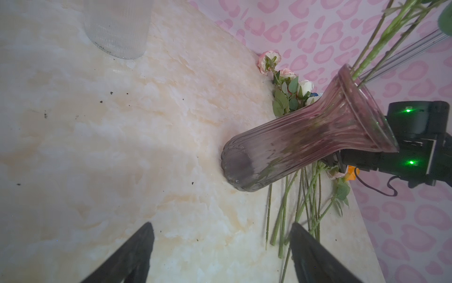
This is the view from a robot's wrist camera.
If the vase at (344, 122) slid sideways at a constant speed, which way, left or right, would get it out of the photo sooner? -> right
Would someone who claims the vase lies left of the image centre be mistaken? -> yes
